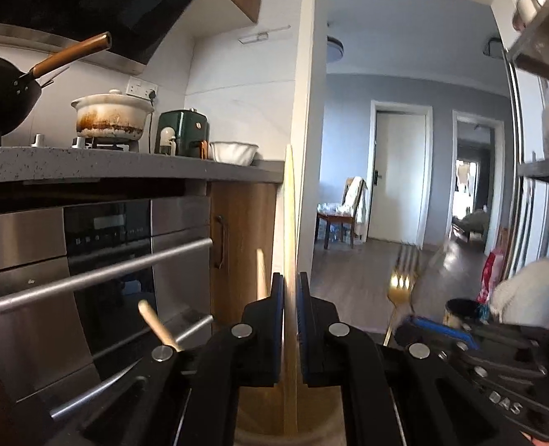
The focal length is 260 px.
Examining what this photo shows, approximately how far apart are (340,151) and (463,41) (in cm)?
238.0

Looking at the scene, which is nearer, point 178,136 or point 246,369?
point 246,369

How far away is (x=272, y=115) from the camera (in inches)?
39.84

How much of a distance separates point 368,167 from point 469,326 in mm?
3562

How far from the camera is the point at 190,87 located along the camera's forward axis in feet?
3.833

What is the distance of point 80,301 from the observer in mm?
322

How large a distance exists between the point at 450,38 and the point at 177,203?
10.669 ft

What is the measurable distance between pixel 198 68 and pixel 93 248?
117.1 cm

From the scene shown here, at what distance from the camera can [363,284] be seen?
1948 mm

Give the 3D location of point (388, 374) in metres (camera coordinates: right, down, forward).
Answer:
(0.035, 0.048, 0.064)

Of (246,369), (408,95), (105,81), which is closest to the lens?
(246,369)

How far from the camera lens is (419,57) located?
2412mm

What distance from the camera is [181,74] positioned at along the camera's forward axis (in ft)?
3.641

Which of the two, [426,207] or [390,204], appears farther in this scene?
[390,204]

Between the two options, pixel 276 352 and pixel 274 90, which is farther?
pixel 274 90

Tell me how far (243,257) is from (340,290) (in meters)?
1.204

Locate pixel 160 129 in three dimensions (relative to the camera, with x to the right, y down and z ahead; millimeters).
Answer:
(-507, -410, 991)

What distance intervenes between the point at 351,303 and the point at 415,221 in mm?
2381

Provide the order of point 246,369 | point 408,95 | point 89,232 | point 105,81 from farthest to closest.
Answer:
point 408,95, point 105,81, point 89,232, point 246,369

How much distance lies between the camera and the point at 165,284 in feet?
1.708

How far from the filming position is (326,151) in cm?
357.8

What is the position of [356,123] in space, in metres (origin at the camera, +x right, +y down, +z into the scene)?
(1.180, -1.447, 3.364)

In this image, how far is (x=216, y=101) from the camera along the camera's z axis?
1115mm
